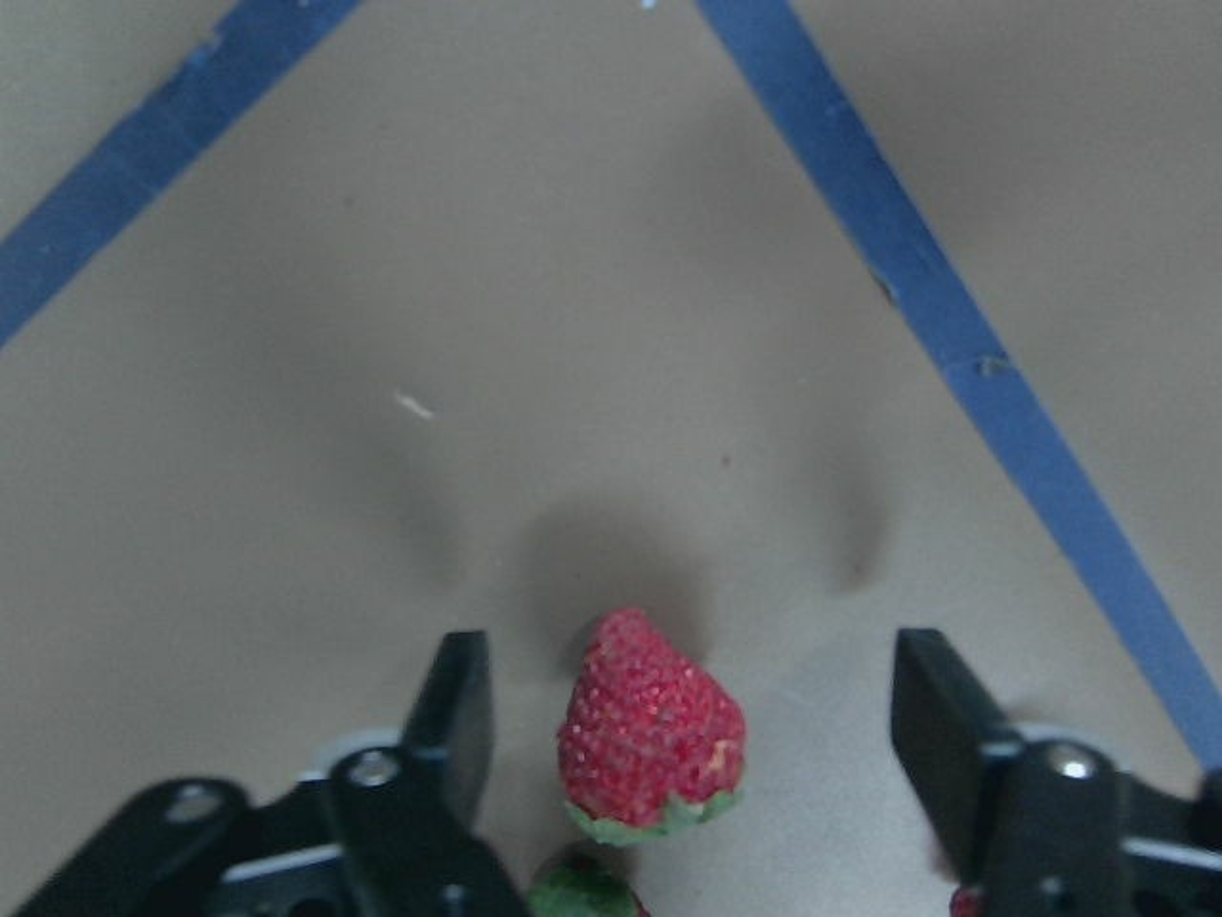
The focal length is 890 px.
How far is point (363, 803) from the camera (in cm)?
10.0
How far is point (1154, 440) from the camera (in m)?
0.144
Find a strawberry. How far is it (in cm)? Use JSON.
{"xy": [652, 736], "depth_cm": 13.8}
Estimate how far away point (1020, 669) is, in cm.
16.3
